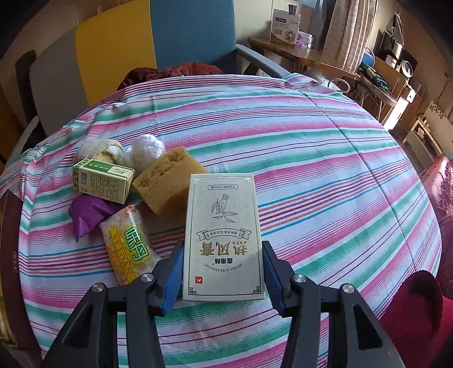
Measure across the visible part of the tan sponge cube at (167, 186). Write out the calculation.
Physical span ~ 6.4 cm
Edge pixels: (148, 205), (196, 160)
Span in pixels = sqrt((196 - 148)**2 + (205 - 160)**2) = 66 px
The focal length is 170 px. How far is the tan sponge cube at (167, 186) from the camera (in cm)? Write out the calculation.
Depth = focal length * physical span / span in pixels = 170 * 6.4 / 66 = 16.5 cm
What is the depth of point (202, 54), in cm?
58.1
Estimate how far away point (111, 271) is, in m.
0.139
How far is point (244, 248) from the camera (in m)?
0.106
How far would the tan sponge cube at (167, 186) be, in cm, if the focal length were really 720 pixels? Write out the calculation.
Depth = focal length * physical span / span in pixels = 720 * 6.4 / 66 = 69.8 cm
